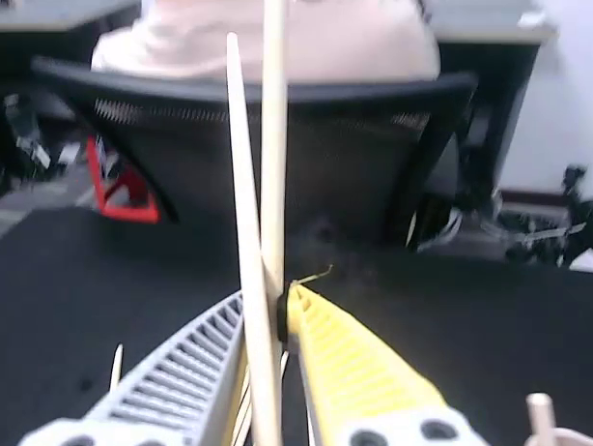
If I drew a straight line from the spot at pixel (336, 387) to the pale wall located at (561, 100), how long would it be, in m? 1.929 m
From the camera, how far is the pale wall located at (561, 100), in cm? 167.0 cm
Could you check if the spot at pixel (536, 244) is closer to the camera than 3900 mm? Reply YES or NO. YES
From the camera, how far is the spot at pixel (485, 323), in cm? 40.7 cm
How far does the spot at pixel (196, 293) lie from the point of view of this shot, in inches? 17.1 in
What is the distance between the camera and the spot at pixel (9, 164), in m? 1.731 m
